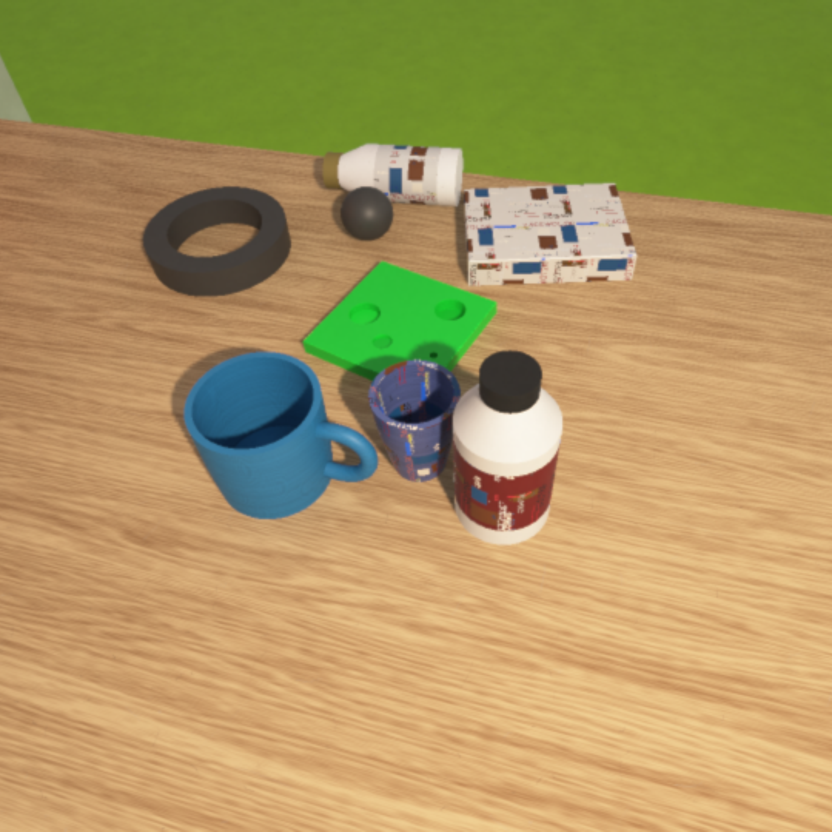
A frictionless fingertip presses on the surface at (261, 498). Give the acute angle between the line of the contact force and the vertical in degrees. 87 degrees.
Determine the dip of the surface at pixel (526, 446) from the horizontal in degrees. 56 degrees.
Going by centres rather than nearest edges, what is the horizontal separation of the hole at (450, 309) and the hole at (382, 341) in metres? 0.057 m.
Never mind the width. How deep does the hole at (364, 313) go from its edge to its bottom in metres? 0.007 m.
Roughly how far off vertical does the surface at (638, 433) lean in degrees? 90 degrees.
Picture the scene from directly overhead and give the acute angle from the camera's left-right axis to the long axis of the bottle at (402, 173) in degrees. 10 degrees.
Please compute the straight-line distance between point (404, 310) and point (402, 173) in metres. 0.140 m.
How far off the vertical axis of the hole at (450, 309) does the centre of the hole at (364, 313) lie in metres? 0.062 m.
